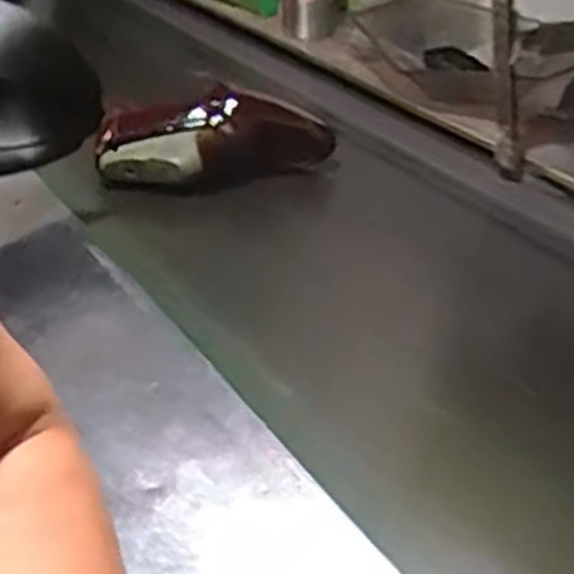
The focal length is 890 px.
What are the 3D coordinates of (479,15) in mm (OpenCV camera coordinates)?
(239, -338, 1130)

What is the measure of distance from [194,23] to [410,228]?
2.322ft

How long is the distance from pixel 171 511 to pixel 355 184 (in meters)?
0.574

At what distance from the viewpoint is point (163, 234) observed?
987mm

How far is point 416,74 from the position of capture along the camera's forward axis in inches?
45.98

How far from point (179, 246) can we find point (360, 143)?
284 millimetres

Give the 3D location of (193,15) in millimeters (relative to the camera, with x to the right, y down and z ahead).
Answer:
(-160, -463, 1512)

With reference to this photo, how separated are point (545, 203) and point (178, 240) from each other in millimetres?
398

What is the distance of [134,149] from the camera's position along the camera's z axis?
978 mm

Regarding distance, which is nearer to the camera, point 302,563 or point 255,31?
point 302,563

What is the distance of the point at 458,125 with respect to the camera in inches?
43.38

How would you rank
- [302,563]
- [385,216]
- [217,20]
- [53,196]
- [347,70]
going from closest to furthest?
[302,563]
[53,196]
[385,216]
[347,70]
[217,20]

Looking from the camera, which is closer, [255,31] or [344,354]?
[344,354]

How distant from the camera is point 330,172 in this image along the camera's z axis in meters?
1.072

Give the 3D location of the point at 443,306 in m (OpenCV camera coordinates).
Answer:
(0.157, 0.020, 0.906)

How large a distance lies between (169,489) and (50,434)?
0.262 meters

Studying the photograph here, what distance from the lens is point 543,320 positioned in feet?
2.766

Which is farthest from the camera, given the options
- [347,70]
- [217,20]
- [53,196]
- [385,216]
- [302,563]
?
[217,20]

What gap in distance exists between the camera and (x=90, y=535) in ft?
1.019

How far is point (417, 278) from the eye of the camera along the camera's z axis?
0.933 meters

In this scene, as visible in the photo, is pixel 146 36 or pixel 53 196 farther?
pixel 146 36

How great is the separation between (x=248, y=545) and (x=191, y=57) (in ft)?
3.114

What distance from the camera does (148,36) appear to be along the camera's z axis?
55.41 inches
